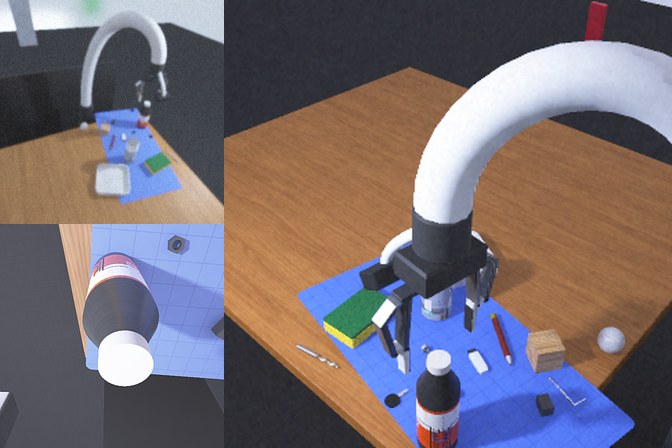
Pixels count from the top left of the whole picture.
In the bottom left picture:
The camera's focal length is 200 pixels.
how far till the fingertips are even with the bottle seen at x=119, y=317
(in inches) The bottle seen at x=119, y=317: 1.9 in.
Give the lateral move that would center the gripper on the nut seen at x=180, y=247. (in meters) Roughly 0.078 m to the right.
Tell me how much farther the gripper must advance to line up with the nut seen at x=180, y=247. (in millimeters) 182 mm.
